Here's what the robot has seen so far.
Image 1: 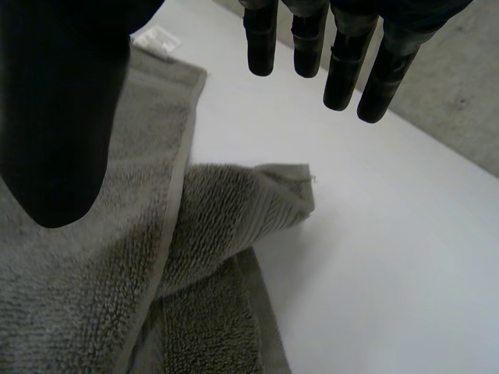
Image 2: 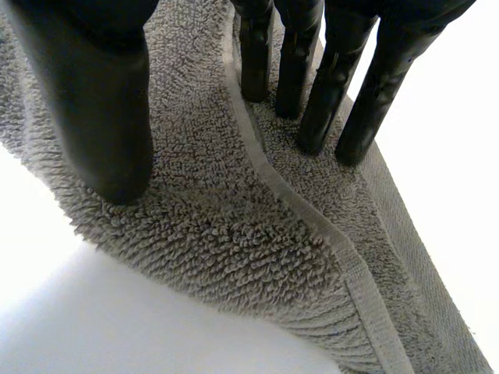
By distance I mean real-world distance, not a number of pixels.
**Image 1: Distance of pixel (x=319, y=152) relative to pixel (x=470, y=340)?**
23.3 cm.

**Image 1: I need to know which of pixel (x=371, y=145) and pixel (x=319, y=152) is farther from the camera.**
Pixel (x=371, y=145).

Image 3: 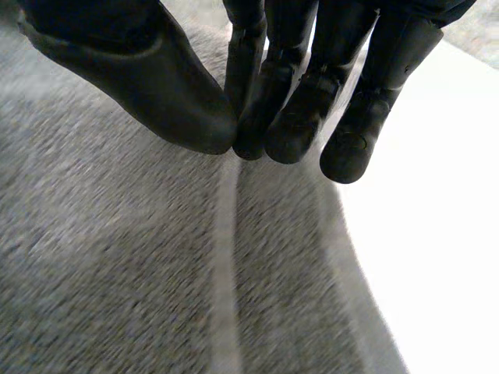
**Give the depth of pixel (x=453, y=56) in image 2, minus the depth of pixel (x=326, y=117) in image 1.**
-22.2 cm.

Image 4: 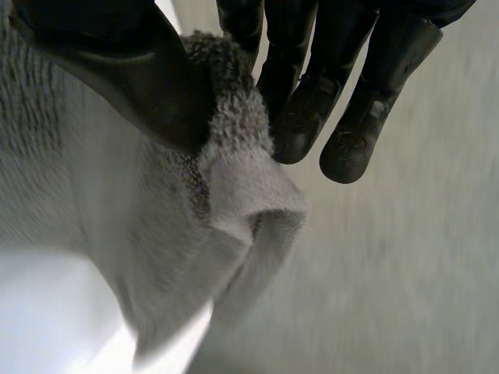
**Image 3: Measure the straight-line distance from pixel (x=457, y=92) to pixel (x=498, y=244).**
27.7 cm.

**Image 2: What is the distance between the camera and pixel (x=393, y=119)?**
20.9 cm.

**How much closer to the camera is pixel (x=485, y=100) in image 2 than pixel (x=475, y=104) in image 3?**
14.2 cm.

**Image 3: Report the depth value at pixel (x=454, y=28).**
55.1 cm.

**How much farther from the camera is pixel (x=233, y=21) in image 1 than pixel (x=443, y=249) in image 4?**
13.0 cm.

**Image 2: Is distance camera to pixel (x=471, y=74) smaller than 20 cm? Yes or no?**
No.

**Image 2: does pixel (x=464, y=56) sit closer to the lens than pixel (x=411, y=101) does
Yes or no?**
No.

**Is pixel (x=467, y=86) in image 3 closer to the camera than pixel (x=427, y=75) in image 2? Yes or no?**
No.

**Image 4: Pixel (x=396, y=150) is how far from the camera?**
54.7 cm.

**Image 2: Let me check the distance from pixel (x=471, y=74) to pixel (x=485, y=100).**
2.7 cm.

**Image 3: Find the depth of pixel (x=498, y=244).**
19.4 cm.

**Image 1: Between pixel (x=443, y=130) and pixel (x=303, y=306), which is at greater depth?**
Pixel (x=443, y=130).

